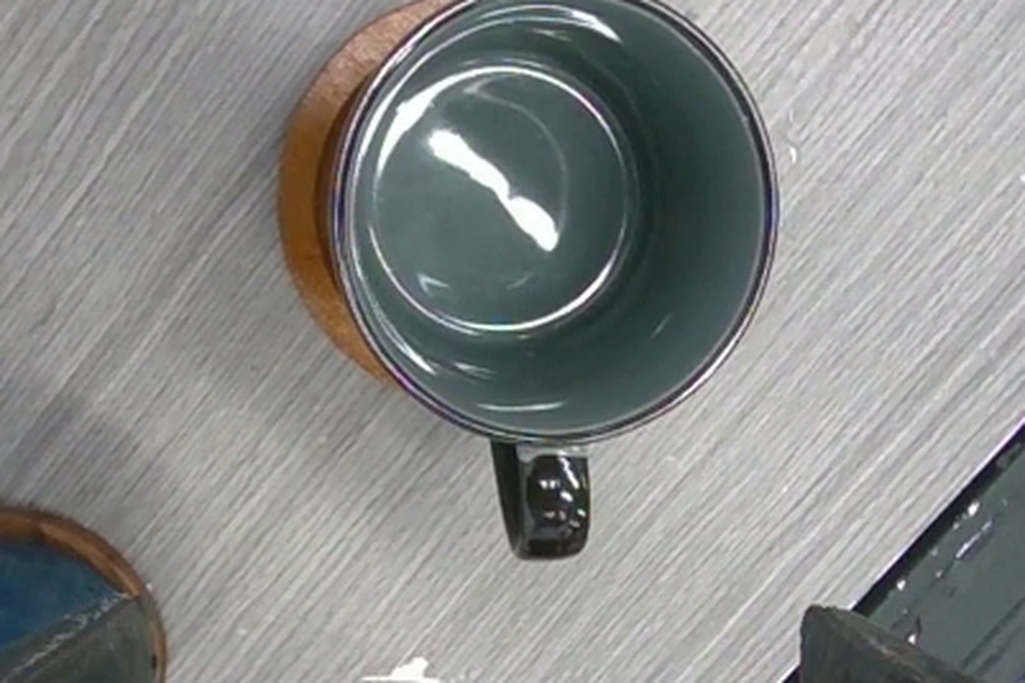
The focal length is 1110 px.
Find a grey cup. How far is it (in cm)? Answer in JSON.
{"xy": [555, 177], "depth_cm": 30.1}
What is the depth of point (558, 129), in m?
0.296
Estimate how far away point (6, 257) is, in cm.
29.6
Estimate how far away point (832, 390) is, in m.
0.338
